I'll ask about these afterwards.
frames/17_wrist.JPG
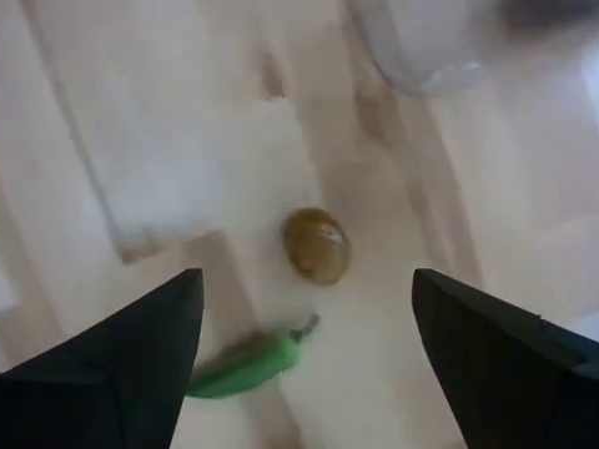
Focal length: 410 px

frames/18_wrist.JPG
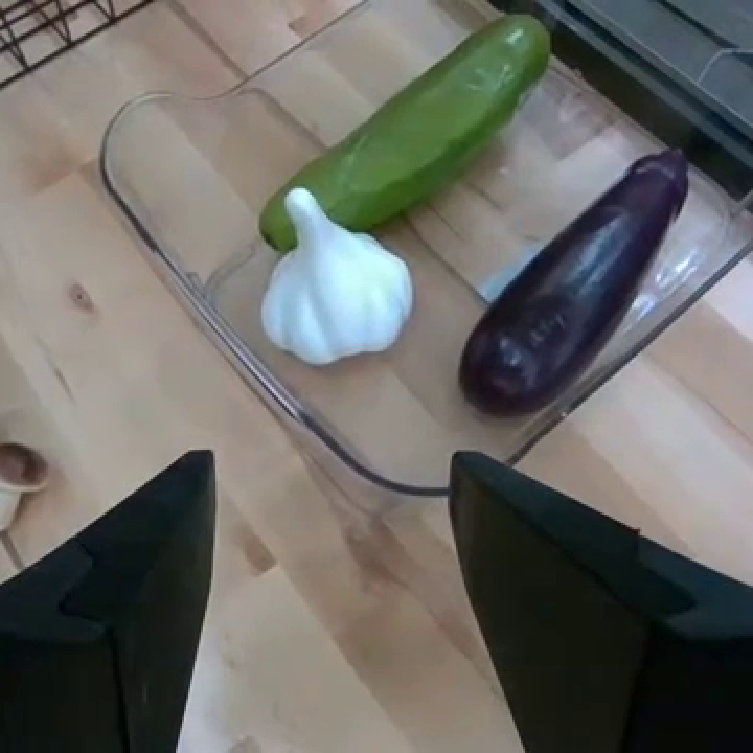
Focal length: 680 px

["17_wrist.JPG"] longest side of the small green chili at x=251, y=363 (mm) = 49
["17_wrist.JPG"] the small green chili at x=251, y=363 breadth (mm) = 17
